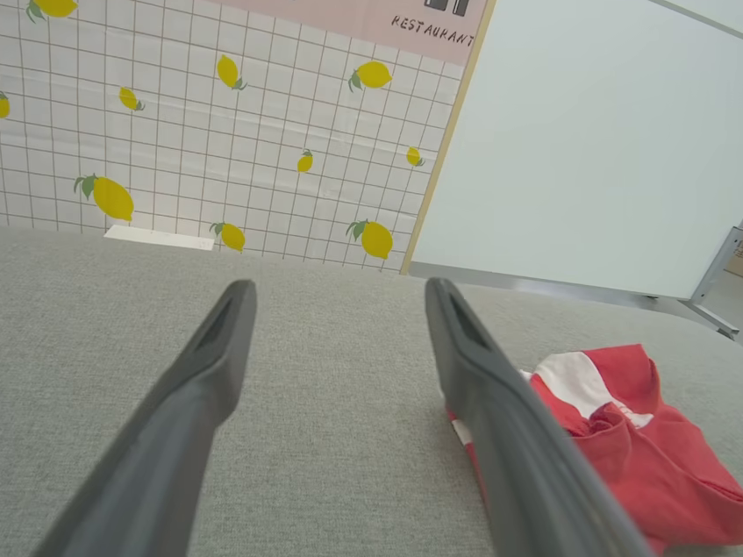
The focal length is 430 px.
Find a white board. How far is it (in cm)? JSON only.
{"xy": [633, 110], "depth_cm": 108.9}
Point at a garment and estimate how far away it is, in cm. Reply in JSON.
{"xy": [684, 500], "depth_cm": 22.5}
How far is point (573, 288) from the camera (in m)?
1.345
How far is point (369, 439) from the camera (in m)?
0.264
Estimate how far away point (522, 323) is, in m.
0.449
